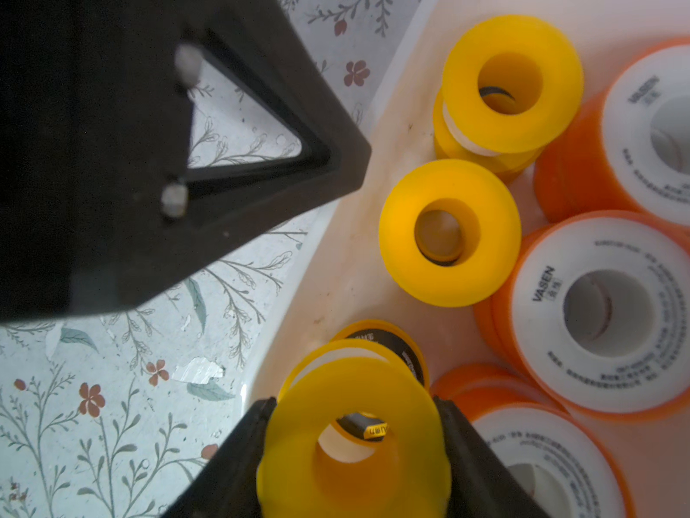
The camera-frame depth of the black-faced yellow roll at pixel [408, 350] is 14.5 cm.
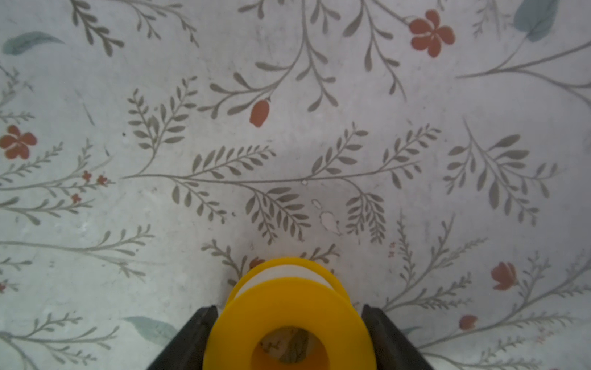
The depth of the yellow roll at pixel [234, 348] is 7.5 cm.
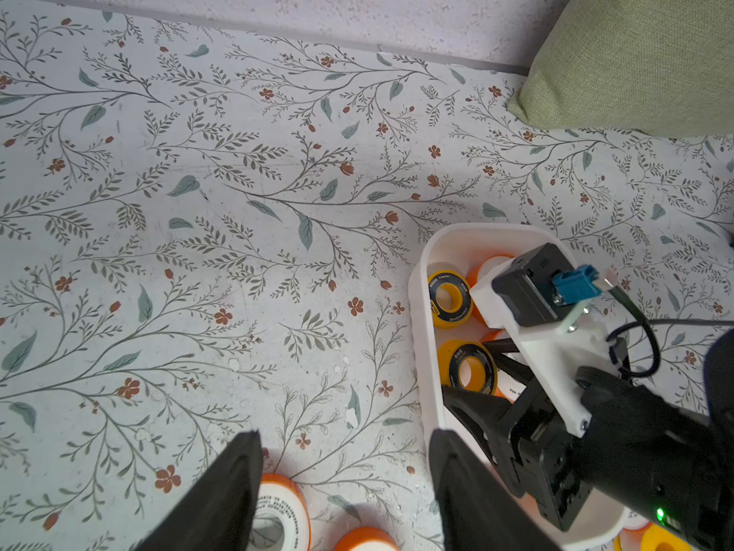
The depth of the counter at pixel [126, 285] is 26.6 cm.
